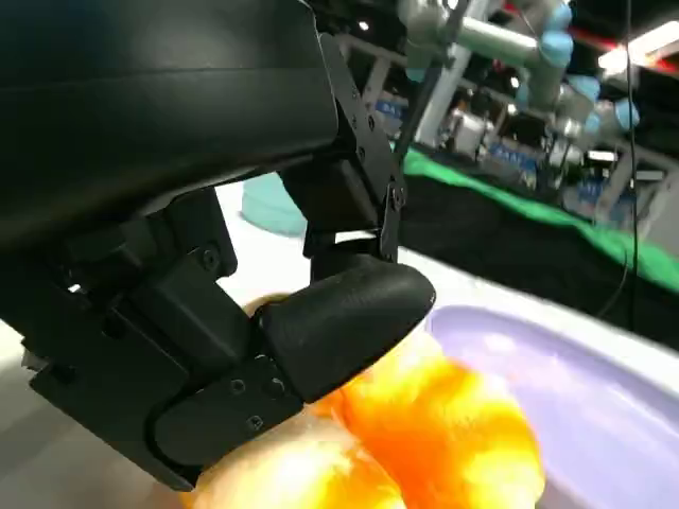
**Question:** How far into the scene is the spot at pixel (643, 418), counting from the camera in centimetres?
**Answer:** 26

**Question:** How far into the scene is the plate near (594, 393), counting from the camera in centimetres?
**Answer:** 27

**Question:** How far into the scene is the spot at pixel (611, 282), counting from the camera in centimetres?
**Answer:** 72

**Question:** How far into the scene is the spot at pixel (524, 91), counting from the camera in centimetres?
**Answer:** 113

